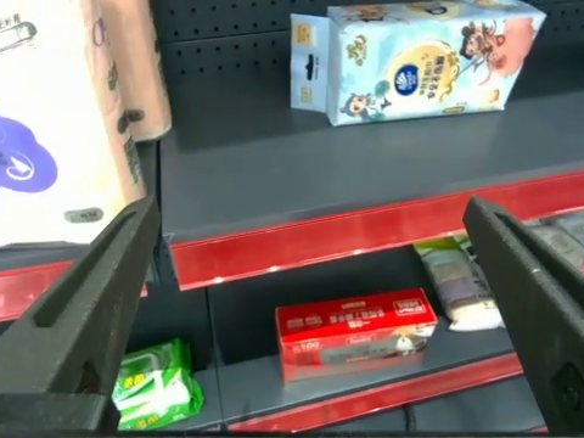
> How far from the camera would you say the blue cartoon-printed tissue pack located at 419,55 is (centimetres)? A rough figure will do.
40cm.
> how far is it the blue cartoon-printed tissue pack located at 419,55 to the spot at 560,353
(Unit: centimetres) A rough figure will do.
38cm.
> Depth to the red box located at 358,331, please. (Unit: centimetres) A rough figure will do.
59cm.
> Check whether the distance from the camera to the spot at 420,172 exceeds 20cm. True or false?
True.
